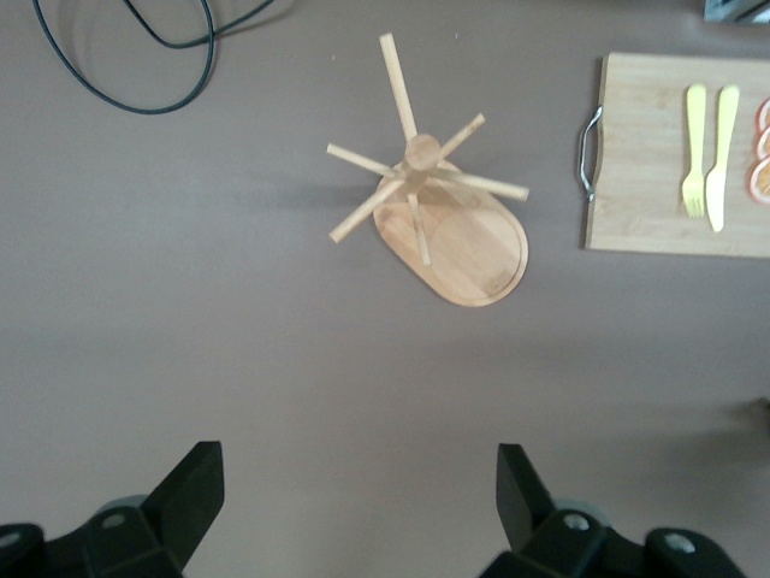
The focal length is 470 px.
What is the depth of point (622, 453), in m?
0.640
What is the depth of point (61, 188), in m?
0.600
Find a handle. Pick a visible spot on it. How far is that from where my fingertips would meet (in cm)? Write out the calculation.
Where the fingertips would meet: at (359, 470), depth ≈ 16.4 cm
Handle: at (696, 93), depth ≈ 56.6 cm
Forward = object depth - fingertip depth = 56.6 - 16.4 = 40.2 cm
Right of the fingertips ≈ 38.6 cm
Down from the fingertips ≈ -30.8 cm
Straight-line distance = sqrt(forward^2 + right^2 + down^2) = sqrt(40.2^2 + 38.6^2 + (-30.8)^2) = 63.7 cm
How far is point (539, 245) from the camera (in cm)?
60.9
